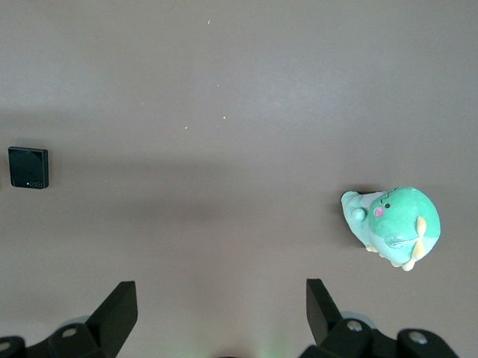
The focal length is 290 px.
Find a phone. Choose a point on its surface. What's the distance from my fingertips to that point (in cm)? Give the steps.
Where the fingertips would meet: pixel (221, 285), depth ≈ 16.4 cm
Phone: pixel (28, 167), depth ≈ 59.0 cm
Forward = object depth − fingertip depth = 59.0 − 16.4 = 42.6 cm
Right of the fingertips ≈ -42.8 cm
Down from the fingertips ≈ -8.6 cm
Straight-line distance = √(forward² + right² + down²) = √(42.6² + (-42.8)² + (-8.6)²) = 61.0 cm
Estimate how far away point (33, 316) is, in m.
0.681
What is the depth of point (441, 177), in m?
0.591
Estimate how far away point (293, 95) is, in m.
0.567
